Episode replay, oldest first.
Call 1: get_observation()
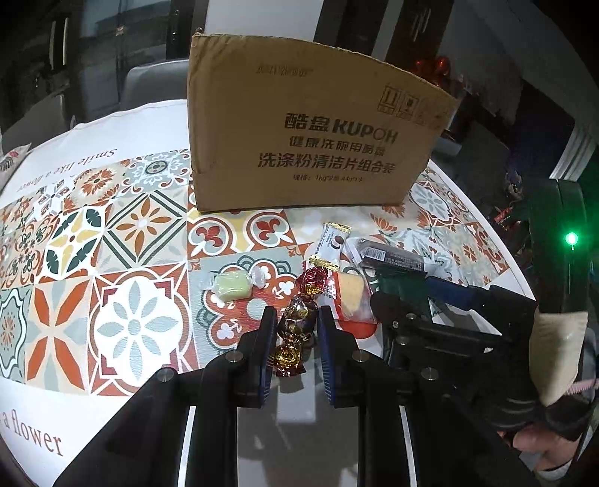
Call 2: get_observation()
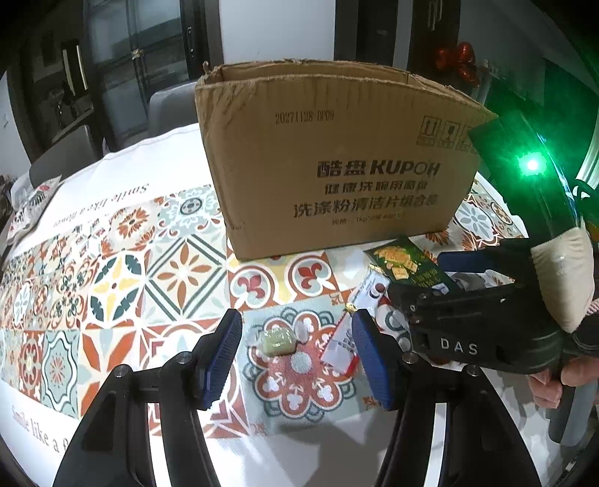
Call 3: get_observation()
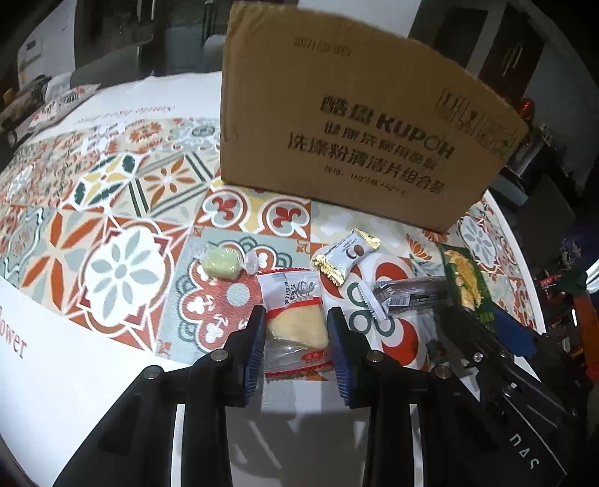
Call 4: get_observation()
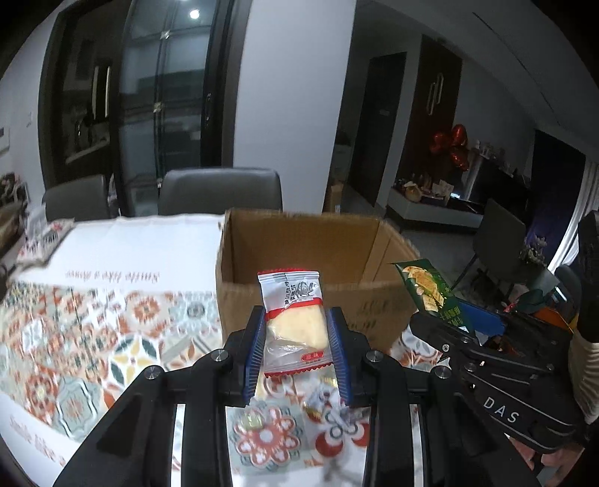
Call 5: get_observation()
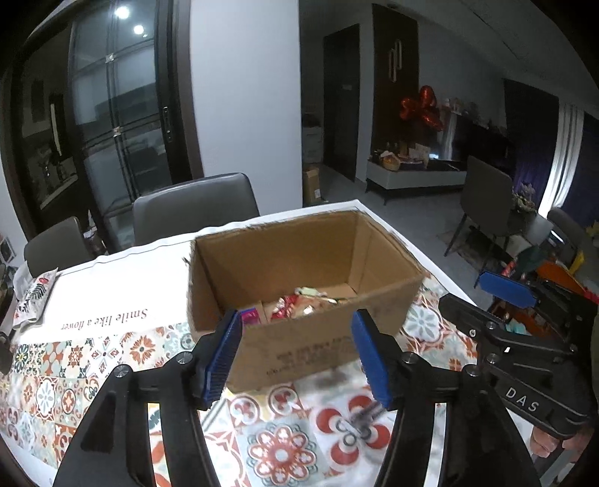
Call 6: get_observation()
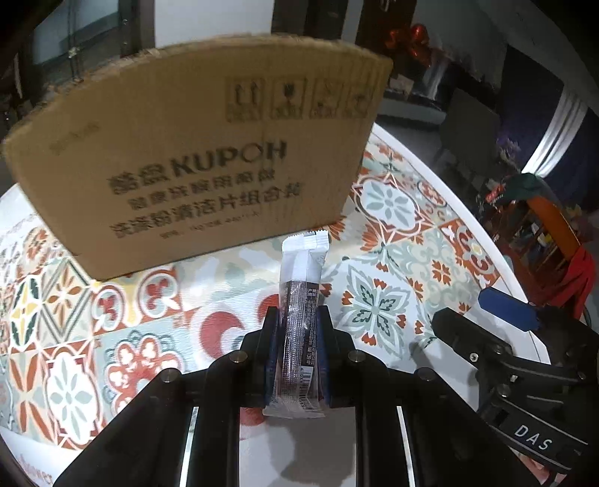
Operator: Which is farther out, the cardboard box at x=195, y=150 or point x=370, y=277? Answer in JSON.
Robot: {"value": "point x=370, y=277"}
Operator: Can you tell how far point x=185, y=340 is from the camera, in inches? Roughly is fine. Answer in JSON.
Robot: {"value_in": 6}
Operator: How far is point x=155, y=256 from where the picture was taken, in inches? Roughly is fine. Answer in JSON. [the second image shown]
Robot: {"value_in": 8}
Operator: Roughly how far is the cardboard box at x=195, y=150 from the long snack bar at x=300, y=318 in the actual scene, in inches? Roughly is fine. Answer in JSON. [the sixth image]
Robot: {"value_in": 4}
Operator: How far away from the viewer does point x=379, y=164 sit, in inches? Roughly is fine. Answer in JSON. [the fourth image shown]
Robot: {"value_in": 104}
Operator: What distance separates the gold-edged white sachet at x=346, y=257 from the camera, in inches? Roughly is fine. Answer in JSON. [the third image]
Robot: {"value_in": 6}
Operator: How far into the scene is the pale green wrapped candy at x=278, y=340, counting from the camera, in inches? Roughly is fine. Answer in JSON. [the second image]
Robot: {"value_in": 6}
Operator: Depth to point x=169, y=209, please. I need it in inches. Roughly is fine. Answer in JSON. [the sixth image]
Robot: {"value_in": 5}
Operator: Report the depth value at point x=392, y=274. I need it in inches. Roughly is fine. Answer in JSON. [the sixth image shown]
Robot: {"value_in": 8}
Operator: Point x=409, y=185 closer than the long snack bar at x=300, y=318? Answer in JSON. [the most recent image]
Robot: {"value": false}
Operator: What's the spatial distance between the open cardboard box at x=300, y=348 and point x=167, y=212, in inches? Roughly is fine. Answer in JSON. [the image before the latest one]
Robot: {"value_in": 22}
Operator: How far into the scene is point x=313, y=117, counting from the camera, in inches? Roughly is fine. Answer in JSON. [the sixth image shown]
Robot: {"value_in": 4}
